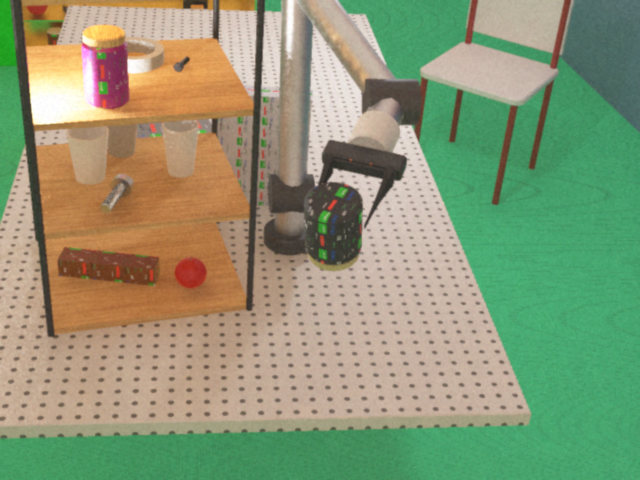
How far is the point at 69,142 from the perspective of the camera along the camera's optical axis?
5.592ft

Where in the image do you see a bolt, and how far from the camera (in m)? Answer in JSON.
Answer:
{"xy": [118, 191], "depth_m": 1.684}

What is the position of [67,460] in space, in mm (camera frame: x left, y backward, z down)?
(667, -2554, 583)

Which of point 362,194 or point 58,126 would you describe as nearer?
point 58,126

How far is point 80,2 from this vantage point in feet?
4.639

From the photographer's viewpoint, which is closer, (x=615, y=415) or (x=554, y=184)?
(x=615, y=415)

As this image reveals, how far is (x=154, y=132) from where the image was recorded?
2.327m

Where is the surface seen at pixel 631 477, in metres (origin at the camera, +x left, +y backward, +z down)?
(-0.853, -2.648, 0.651)

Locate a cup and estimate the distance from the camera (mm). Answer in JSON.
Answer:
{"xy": [88, 153], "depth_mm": 1703}

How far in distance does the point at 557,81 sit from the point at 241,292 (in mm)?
3517

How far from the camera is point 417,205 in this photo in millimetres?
2189

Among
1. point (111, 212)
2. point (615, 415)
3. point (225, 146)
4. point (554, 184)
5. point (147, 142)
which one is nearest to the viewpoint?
point (111, 212)

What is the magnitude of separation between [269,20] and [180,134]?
1473 millimetres

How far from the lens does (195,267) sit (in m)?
1.812

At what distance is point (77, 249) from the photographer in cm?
185.7

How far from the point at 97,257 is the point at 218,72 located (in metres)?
0.430

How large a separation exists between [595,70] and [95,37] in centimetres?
384.0

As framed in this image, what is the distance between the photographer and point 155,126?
7.723 ft

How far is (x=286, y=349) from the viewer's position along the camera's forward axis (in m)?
1.730
